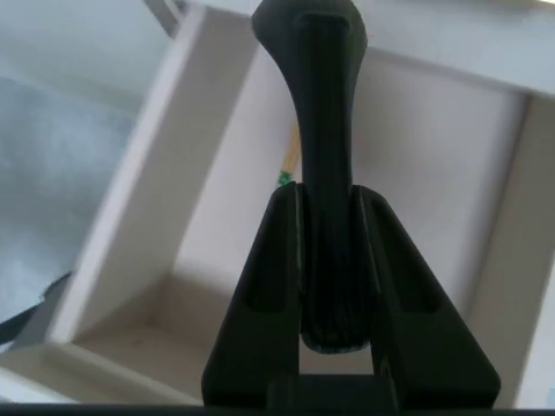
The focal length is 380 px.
the spot at pixel column 147, row 224 distance to camera (mm): 364
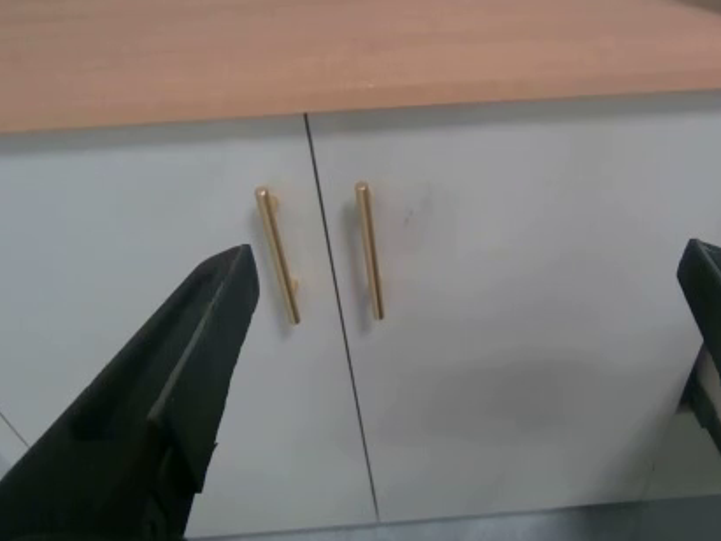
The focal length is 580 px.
the spot at pixel column 692, row 0 distance to camera (mm): 551
